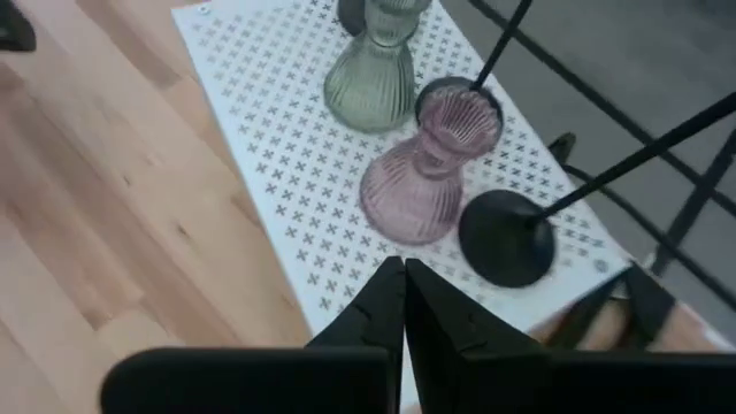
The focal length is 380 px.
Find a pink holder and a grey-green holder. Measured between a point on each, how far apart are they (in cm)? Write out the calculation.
Pink holder: at (428, 173), depth: about 21.7 cm
Grey-green holder: at (373, 78), depth: about 25.1 cm
Difference across the image: about 7.3 cm
Depth difference = 25.1 - 21.7 = 3.4 cm
Straight-line distance = sqrt(difference across the image^2 + depth difference^2) = sqrt(7.3^2 + 3.4^2) = 8.1 cm
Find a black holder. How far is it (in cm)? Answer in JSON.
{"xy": [505, 239], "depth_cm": 24.1}
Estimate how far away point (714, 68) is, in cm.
195.9
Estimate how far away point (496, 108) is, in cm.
28.6
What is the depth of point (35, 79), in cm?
38.8
